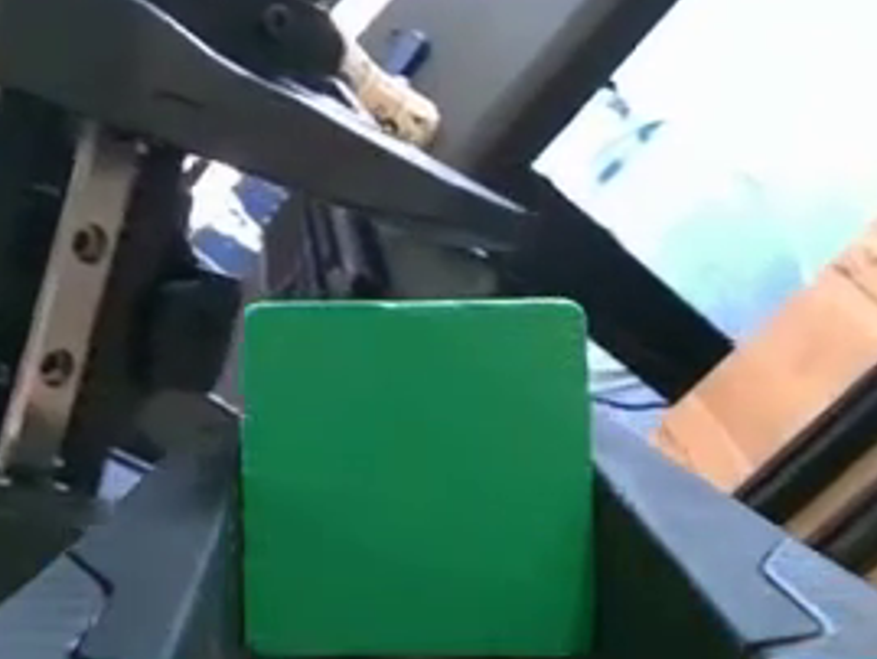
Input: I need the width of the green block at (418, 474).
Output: 3.0 centimeters
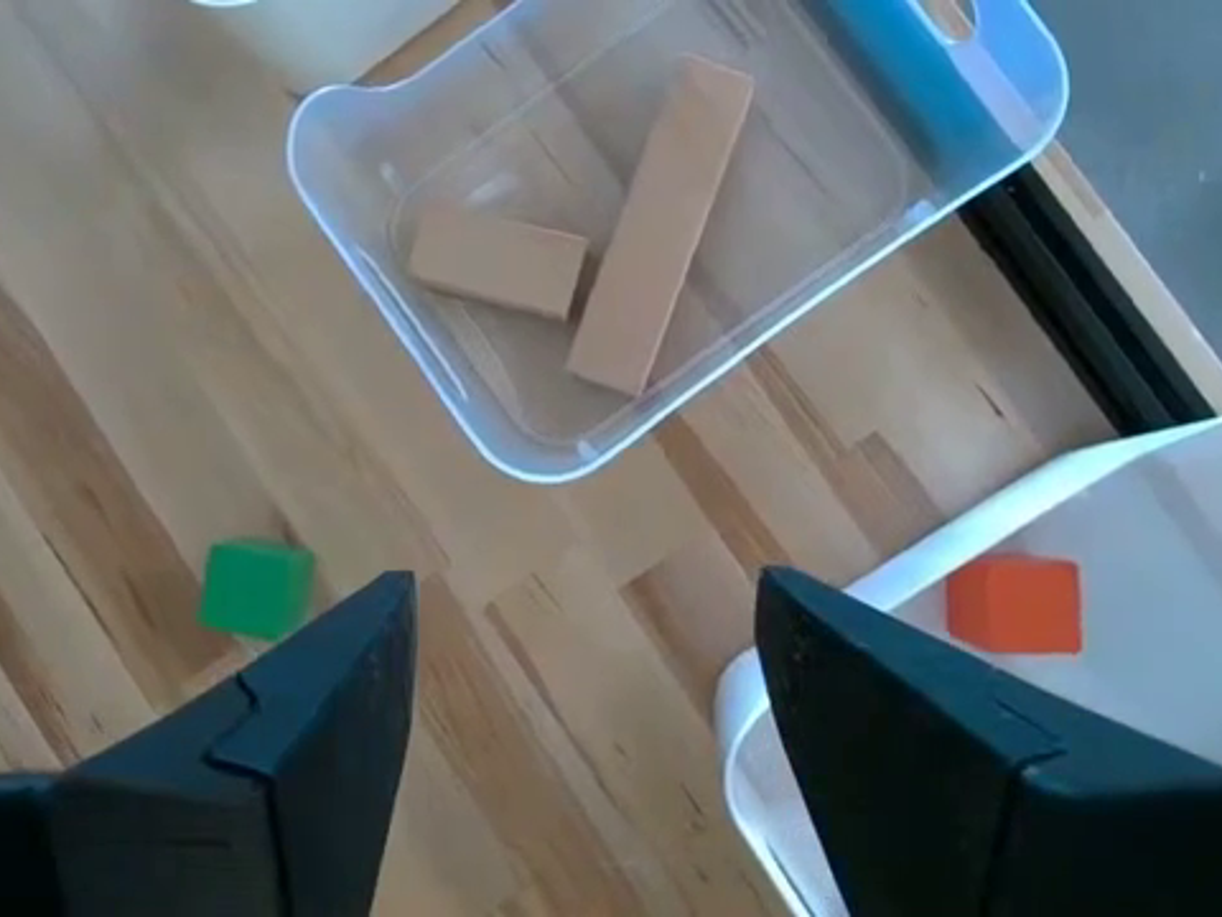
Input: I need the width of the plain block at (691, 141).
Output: 2.9 centimeters
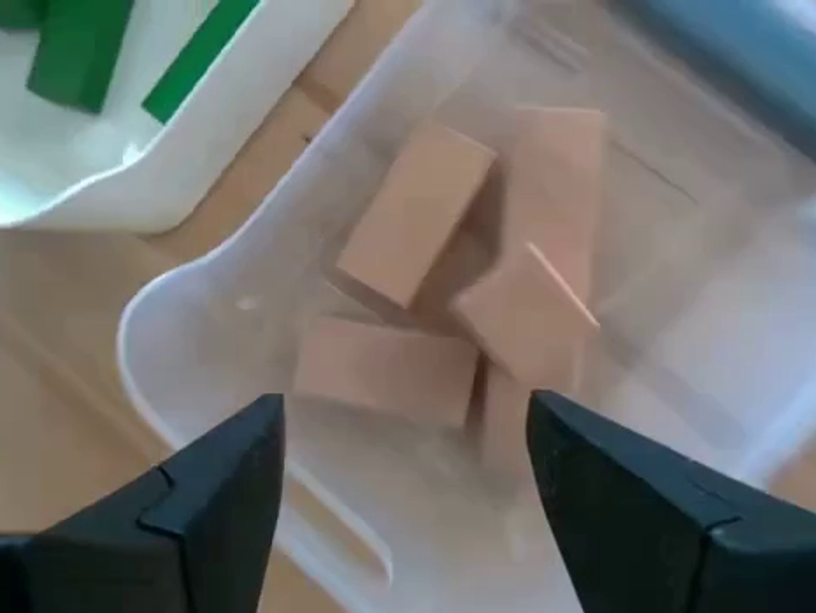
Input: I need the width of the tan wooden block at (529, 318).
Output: 2.9 centimeters
